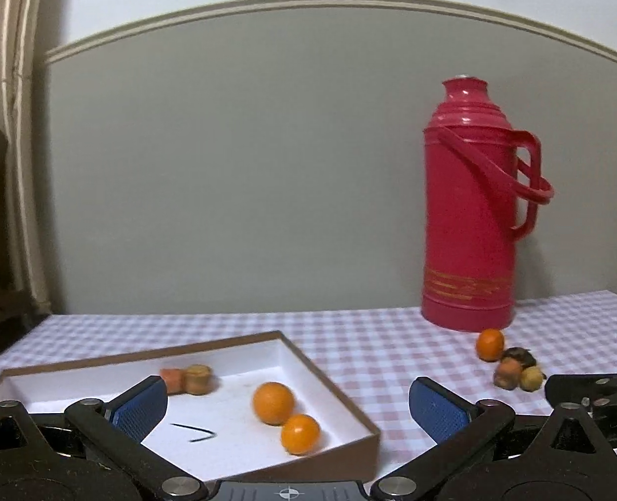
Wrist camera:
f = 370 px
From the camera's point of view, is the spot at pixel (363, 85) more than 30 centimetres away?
Yes
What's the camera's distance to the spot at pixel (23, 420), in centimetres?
About 6.5 centimetres
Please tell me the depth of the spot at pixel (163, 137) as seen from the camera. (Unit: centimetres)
About 59.6 centimetres
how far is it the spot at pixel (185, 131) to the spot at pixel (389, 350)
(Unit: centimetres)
About 48.1 centimetres
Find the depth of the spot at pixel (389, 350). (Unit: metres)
About 0.448 metres
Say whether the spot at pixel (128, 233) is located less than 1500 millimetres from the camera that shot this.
Yes
